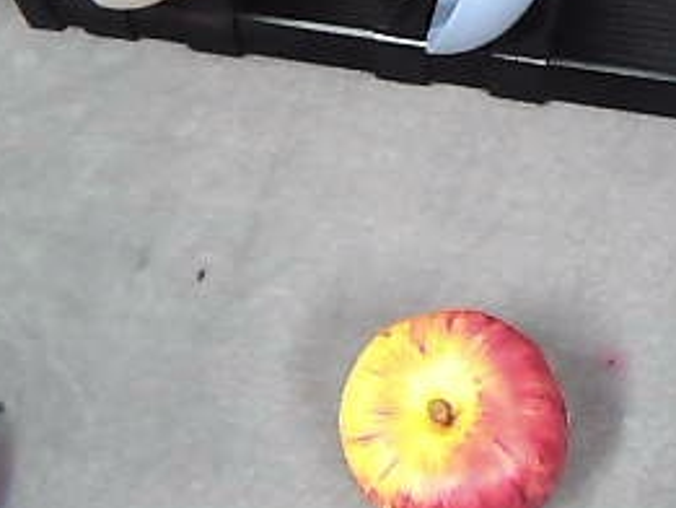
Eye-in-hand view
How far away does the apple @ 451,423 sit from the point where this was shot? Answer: Seen from the camera, the apple @ 451,423 lies at a depth of 0.350 meters.
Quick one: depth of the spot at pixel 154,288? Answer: The distance from the camera to the spot at pixel 154,288 comes out to 0.454 meters.
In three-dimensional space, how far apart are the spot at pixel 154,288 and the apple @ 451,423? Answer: The distance separating the spot at pixel 154,288 and the apple @ 451,423 is roughly 0.152 meters.
